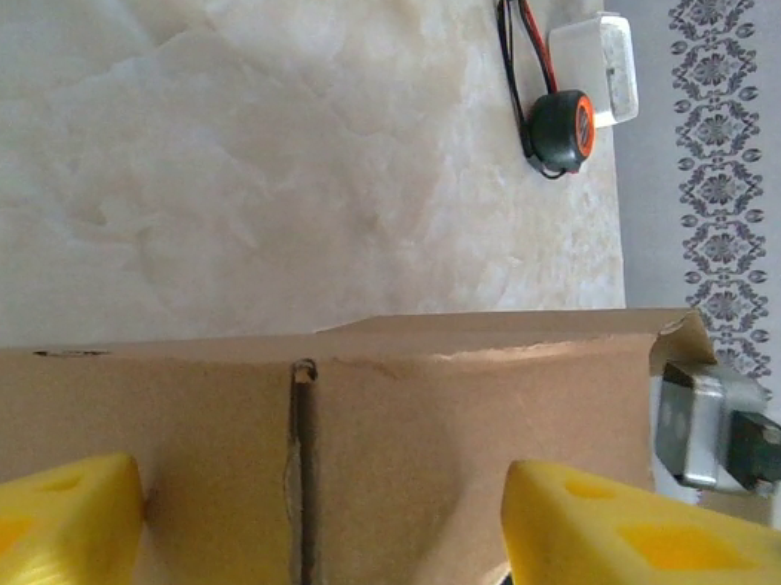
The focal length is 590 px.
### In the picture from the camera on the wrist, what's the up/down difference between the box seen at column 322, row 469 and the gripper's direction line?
Up: 14 millimetres

